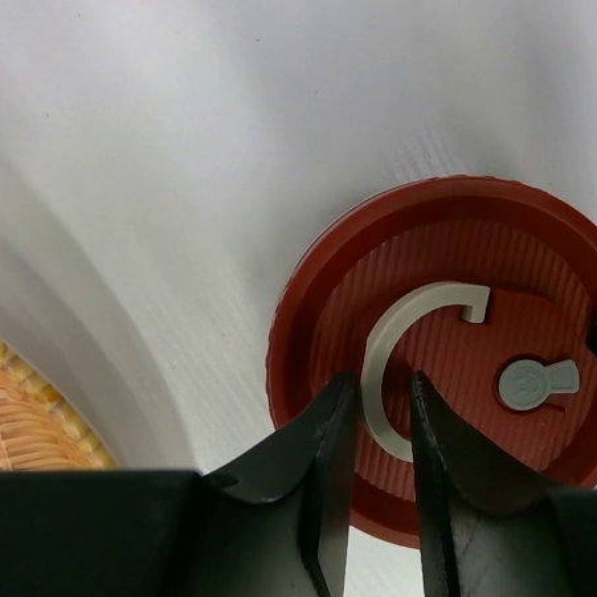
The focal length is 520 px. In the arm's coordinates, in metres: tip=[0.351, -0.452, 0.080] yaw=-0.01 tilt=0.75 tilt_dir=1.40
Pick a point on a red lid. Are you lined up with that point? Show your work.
Red lid: pixel (506, 237)
Where the gripper would land if lowered vertically: (379, 385)
Gap right in the image ≈ 0.038 m
Gap up in the image ≈ 0.042 m
Image right, in the arm's axes = (cos(yaw), sin(yaw)) = (cos(-0.01), sin(-0.01)) = (1.000, -0.010)
Image up, in the arm's axes = (-sin(yaw), cos(yaw)) = (0.010, 1.000)
Move = gap right * image right + gap up * image up = 0.038 * (1.000, -0.010) + 0.042 * (0.010, 1.000) = (0.038, 0.042) m
Target = tip + move = (0.351, -0.452) + (0.038, 0.042) = (0.389, -0.410) m
Distance to move = sqrt(0.038^2 + 0.042^2) = 0.057 m
Lined up (within 0.02 m)? 0.057 >= 0.02, so no
